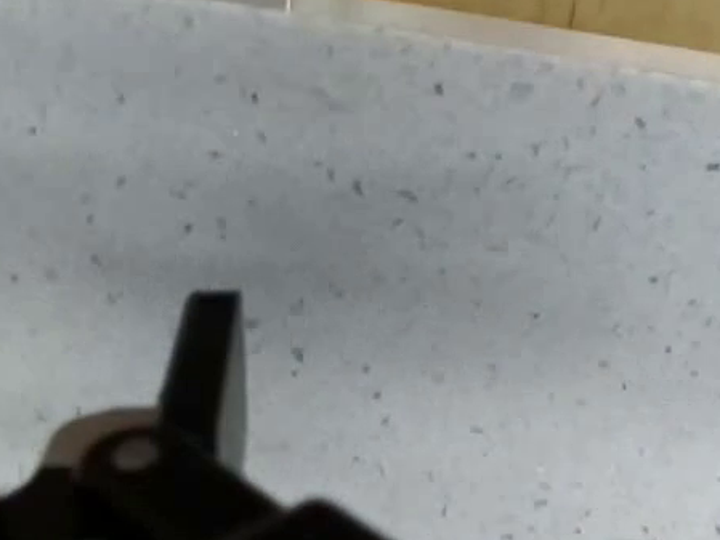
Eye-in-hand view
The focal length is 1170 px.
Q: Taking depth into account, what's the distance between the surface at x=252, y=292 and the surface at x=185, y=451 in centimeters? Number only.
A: 13.9
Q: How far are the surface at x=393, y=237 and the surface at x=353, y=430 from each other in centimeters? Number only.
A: 4.7
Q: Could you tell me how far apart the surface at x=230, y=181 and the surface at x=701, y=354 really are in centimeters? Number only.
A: 10.8
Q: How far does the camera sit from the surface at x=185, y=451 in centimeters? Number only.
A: 11.3
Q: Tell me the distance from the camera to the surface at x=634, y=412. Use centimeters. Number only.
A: 26.0
